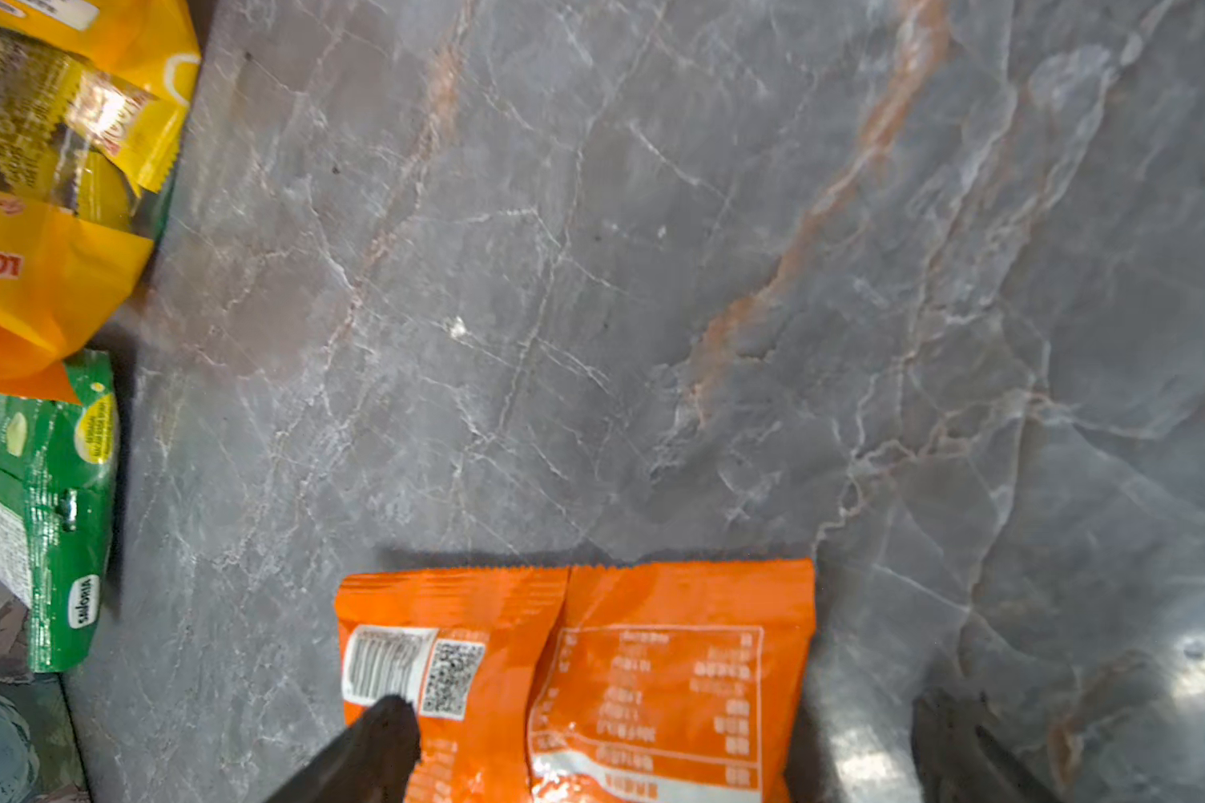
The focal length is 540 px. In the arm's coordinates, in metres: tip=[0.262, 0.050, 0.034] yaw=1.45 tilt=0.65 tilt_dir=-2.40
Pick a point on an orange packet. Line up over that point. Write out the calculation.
Orange packet: at (678, 647)
Where the gripper would land: (668, 709)
Offset right in the picture: about -0.001 m
Offset up in the picture: about 0.008 m
Picture right, in the arm's axes = (cos(yaw), sin(yaw)) = (cos(1.45), sin(1.45)) = (0.121, 0.993)
Picture up, in the arm's axes = (-sin(yaw), cos(yaw)) = (-0.993, 0.121)
Move = offset right * picture right + offset up * picture up = -0.001 * (0.121, 0.993) + 0.008 * (-0.993, 0.121) = (-0.008, 0.000) m
Goal = tip + move = (0.262, 0.050) + (-0.008, 0.000) = (0.254, 0.050) m
Distance to move = sqrt((-0.008)^2 + 0.000^2) = 0.008 m
Lined up to begin with (within 0.02 m)? 0.008 < 0.02, so yes
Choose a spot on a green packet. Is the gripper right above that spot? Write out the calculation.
Green packet: at (26, 450)
Where the gripper would land: (668, 709)
Offset right in the picture: about -0.291 m
Offset up in the picture: about 0.030 m
Picture right, in the arm's axes = (cos(yaw), sin(yaw)) = (cos(1.45), sin(1.45)) = (0.121, 0.993)
Picture up, in the arm's axes = (-sin(yaw), cos(yaw)) = (-0.993, 0.121)
Move = offset right * picture right + offset up * picture up = -0.291 * (0.121, 0.993) + 0.030 * (-0.993, 0.121) = (-0.065, -0.285) m
Goal = tip + move = (0.262, 0.050) + (-0.065, -0.285) = (0.197, -0.235) m
Distance to move = sqrt((-0.065)^2 + (-0.285)^2) = 0.292 m
Lined up (within 0.02 m)? 0.292 >= 0.02, so no
